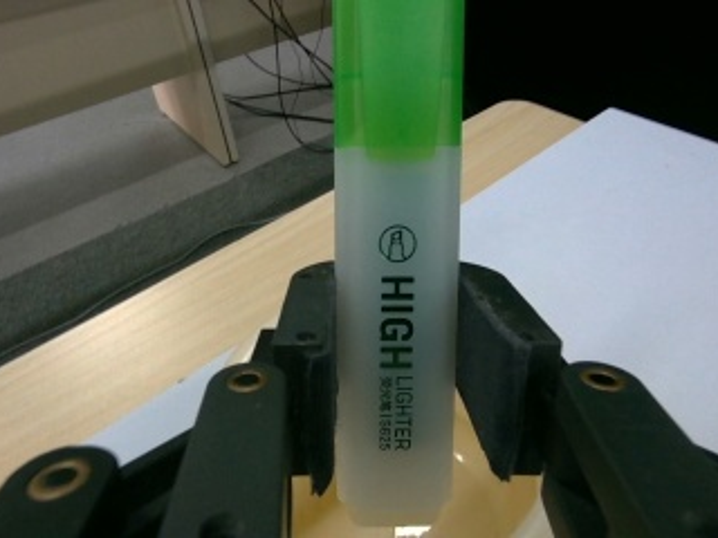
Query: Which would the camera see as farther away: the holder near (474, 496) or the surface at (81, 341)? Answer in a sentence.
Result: For the holder near (474, 496) versus the surface at (81, 341), the deeper object is the surface at (81, 341).
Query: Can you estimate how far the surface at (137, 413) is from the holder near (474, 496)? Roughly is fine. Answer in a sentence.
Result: As the crow flies, the holder near (474, 496) to the surface at (137, 413) is 163 millimeters.
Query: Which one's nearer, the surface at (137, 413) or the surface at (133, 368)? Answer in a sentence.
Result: From the camera's viewpoint, the closer of the surface at (137, 413) and the surface at (133, 368) is the surface at (137, 413).
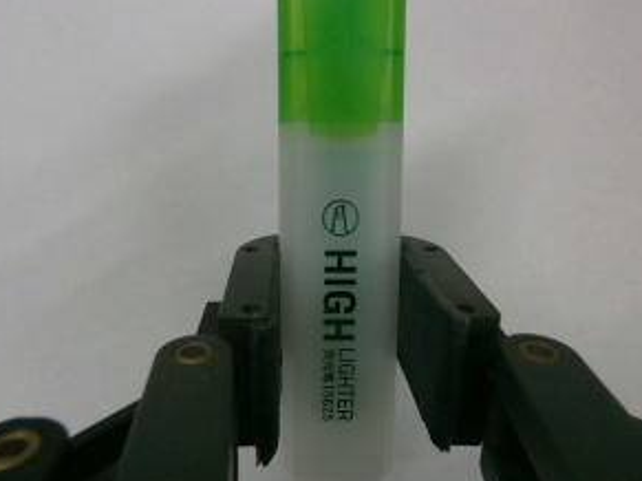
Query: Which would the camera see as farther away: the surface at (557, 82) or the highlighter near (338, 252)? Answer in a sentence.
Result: For the surface at (557, 82) versus the highlighter near (338, 252), the deeper object is the surface at (557, 82).
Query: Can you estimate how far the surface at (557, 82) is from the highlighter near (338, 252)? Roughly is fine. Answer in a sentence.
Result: As the crow flies, the highlighter near (338, 252) to the surface at (557, 82) is 142 millimeters.
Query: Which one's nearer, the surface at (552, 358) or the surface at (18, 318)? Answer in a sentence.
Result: From the camera's viewpoint, the closer of the surface at (552, 358) and the surface at (18, 318) is the surface at (552, 358).
